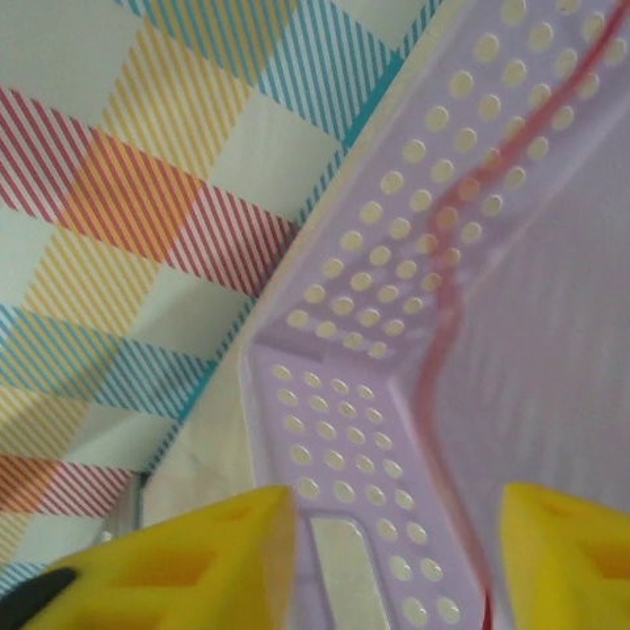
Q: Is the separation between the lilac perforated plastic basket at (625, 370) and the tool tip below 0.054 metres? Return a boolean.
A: false
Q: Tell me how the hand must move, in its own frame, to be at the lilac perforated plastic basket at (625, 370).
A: right by 0.079 metres, down by 0.022 metres and forward by 0.082 metres
